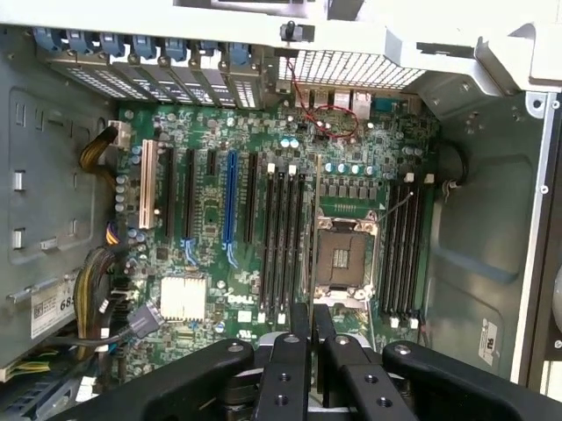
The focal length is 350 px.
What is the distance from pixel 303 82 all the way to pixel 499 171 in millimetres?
170

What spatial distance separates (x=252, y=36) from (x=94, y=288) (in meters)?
0.222

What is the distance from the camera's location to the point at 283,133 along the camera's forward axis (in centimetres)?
34.6

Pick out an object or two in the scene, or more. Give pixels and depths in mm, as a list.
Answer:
- motherboard (264, 238): 351 mm
- small white label (485, 340): 263 mm
- white sticker (50, 310): 270 mm

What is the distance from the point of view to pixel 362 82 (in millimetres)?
287

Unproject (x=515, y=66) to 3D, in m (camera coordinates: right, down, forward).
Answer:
(0.138, -0.087, 0.200)

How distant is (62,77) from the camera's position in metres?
0.261

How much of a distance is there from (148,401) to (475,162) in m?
0.302

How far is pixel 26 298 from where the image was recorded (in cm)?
23.5

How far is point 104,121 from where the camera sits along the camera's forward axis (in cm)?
33.1

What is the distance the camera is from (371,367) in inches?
3.54

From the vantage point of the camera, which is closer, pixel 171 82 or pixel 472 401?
pixel 472 401

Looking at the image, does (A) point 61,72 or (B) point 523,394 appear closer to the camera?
(B) point 523,394

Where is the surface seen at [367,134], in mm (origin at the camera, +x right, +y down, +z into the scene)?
(88, -81, 348)

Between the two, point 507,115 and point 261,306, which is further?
point 261,306

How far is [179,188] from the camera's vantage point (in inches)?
13.63

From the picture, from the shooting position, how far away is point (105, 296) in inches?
13.39

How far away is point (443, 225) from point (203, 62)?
0.881 feet
